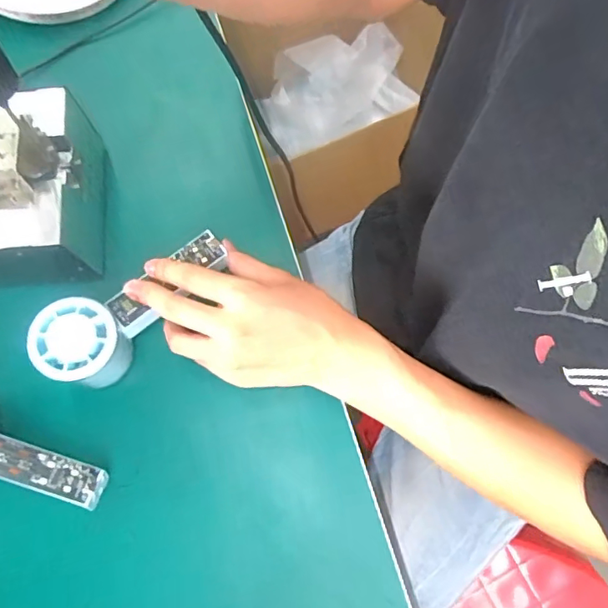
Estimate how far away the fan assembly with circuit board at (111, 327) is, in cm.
38.6
